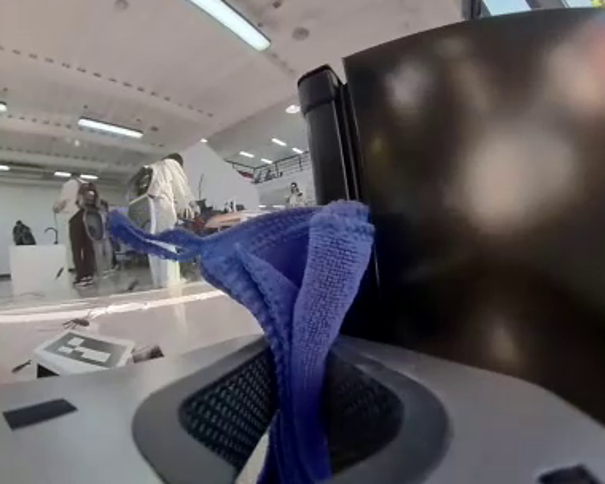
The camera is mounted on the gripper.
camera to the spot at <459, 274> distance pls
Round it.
0.1m.
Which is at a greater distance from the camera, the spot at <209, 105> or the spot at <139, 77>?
The spot at <209, 105>.
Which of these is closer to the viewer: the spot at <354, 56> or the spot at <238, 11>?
The spot at <354, 56>.
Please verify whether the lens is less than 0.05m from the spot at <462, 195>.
No.
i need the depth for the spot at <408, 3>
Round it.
1.8m.
